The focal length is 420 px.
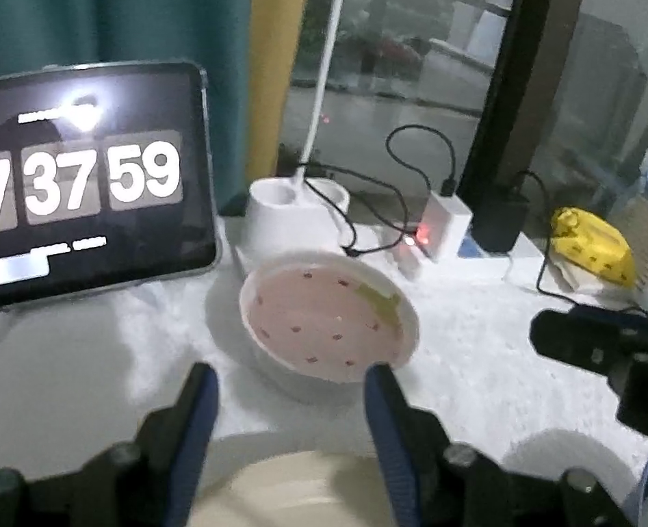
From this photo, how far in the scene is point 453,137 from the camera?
592 mm

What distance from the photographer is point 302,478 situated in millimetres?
202

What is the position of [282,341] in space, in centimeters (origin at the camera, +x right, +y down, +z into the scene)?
(-3.0, 5.8, 30.5)

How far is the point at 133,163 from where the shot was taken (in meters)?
0.29

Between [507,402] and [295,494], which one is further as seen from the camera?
[507,402]

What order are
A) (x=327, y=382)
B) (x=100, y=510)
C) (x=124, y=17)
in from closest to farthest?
(x=100, y=510)
(x=327, y=382)
(x=124, y=17)

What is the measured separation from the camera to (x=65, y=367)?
0.24 m

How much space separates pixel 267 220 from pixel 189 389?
253 mm

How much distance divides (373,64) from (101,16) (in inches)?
13.26

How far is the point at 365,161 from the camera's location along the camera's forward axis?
0.58m

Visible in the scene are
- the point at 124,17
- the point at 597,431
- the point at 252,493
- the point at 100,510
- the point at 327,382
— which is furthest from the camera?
the point at 597,431

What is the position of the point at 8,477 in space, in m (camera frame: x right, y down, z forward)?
(-0.063, 0.044, 0.059)

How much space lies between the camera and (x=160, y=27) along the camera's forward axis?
277 mm

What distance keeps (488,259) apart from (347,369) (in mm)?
221

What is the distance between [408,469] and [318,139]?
510 mm

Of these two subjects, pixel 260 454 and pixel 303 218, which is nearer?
pixel 260 454

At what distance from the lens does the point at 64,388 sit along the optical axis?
9.08 inches

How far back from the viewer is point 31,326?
0.847ft

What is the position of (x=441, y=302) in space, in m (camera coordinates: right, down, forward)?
(0.113, 0.037, 0.392)

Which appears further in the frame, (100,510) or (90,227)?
(90,227)

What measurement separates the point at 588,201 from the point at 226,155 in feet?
2.38

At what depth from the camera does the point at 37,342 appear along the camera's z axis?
25.0 centimetres

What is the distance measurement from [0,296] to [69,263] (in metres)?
0.06
